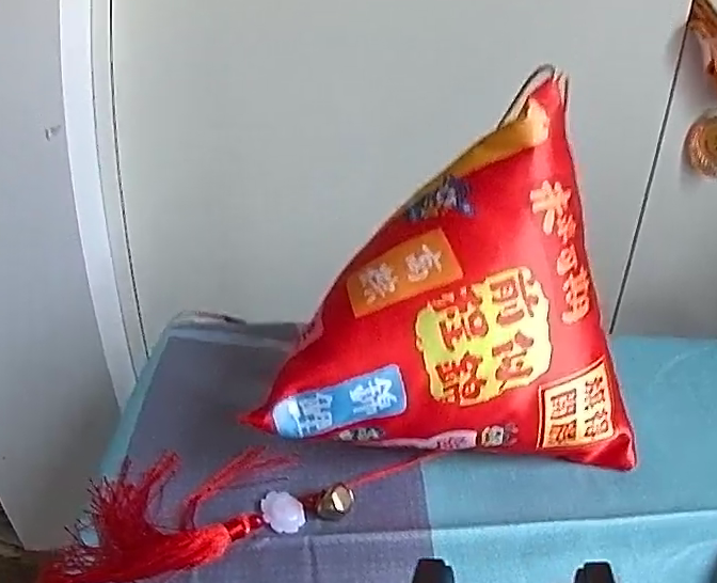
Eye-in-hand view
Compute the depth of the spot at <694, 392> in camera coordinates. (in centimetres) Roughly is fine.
39
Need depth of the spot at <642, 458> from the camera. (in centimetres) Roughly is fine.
34
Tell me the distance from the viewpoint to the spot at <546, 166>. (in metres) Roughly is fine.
0.30
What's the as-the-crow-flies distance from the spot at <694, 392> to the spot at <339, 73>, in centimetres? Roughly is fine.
39
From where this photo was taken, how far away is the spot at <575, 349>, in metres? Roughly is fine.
0.30
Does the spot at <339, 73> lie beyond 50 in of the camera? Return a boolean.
false
